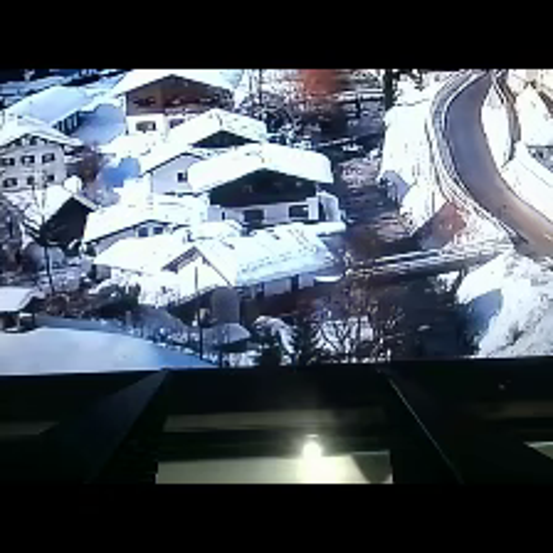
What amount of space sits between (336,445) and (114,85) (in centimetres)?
27.2

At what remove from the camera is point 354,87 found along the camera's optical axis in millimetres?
349

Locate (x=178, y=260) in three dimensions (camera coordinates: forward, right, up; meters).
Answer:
(0.359, -0.048, 0.016)

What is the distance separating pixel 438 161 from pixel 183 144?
0.498 ft

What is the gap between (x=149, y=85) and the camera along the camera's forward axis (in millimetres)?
351

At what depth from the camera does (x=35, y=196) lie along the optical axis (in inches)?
14.14

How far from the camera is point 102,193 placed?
1.171ft

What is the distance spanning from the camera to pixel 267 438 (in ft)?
1.326

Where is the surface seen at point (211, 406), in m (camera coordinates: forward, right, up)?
(0.400, -0.032, -0.081)

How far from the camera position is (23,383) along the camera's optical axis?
1.305ft

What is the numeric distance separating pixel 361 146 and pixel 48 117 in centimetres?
18.8

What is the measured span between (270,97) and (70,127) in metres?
0.121

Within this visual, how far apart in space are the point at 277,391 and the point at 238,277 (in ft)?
0.285

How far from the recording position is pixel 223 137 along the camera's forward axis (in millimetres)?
352

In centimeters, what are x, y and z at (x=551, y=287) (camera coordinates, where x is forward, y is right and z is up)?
(36.5, 18.1, -0.1)

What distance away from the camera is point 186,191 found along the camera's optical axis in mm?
354

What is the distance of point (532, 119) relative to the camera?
35.0 centimetres

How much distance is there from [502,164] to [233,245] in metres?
0.168
